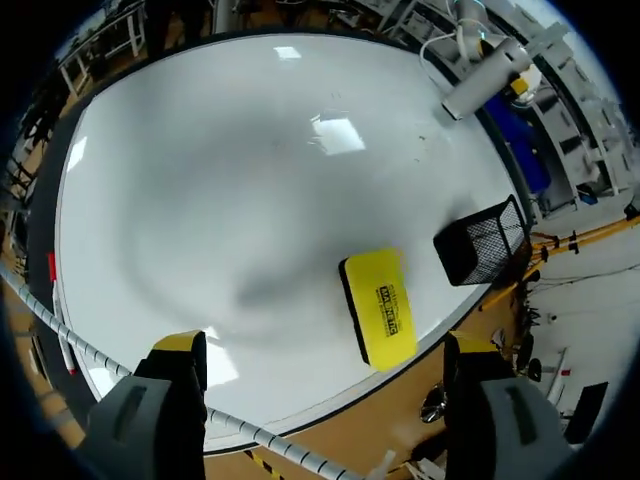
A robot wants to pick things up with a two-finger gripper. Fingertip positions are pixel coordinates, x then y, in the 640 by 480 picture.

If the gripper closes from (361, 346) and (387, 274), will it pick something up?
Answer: No

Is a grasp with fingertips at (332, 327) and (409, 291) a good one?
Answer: Yes

